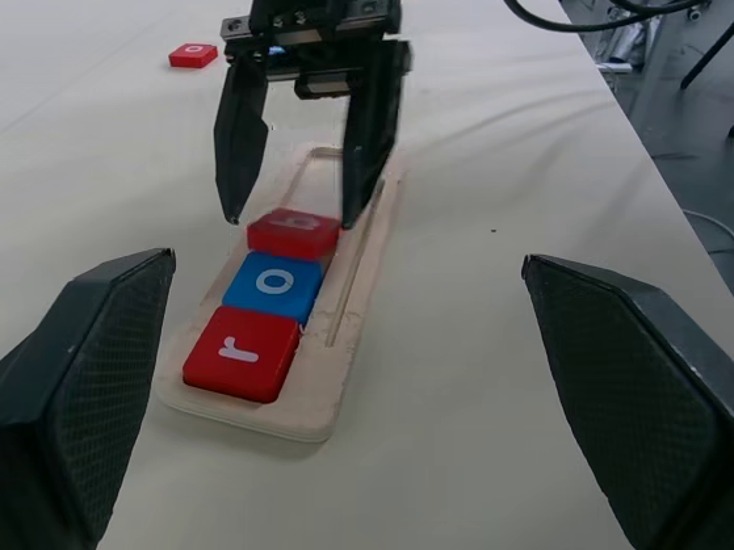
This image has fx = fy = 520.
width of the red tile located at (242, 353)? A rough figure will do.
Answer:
3 cm or so.
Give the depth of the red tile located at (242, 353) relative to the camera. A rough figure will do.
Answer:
16 cm, roughly.
